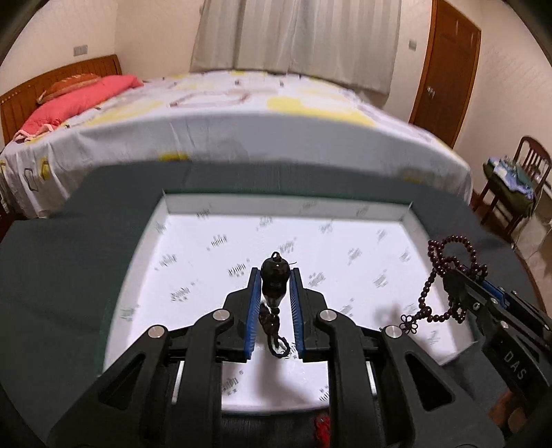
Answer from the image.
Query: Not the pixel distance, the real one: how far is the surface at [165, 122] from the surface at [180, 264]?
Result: Around 346 mm.
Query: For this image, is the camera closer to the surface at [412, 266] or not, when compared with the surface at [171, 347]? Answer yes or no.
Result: No.
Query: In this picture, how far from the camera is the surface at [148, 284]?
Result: Around 172 mm.
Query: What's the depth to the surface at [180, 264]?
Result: Around 194 mm.
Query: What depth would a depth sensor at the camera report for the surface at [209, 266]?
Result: Around 196 mm.
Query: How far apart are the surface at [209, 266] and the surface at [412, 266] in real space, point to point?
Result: Around 231 mm.
